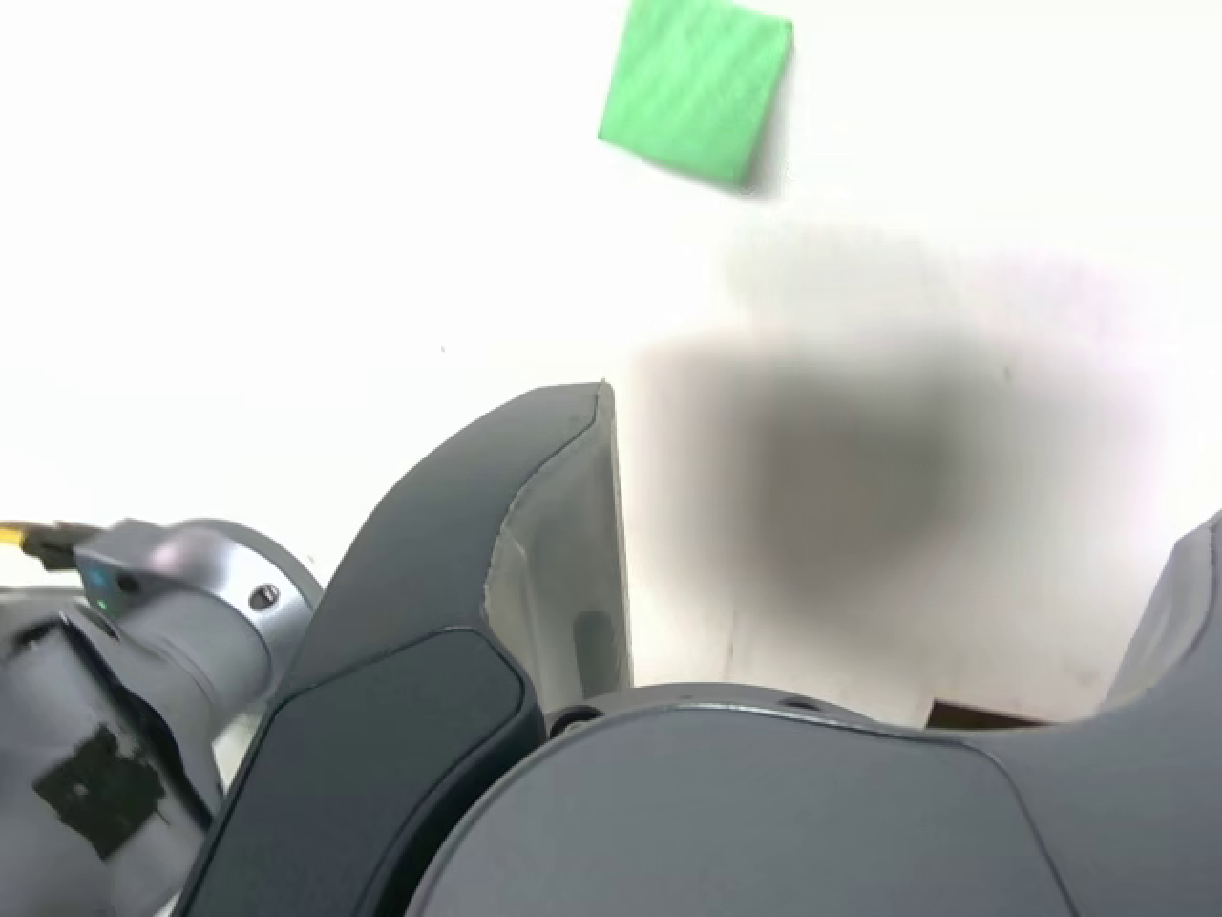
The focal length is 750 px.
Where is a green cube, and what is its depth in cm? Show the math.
Pixel: (701, 62)
Endpoints: (620, 57), (768, 107)
Apparent span = √((768 - 620)² + (107 - 57)²) = 156 px
True span ≈ 3.9 cm
Distance from the camera = focal length × true span / apparent span = 750 × 3.9 / 156 = 18.8 cm
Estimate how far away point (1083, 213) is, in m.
0.209
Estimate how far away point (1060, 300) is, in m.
0.219
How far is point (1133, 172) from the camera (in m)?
0.202
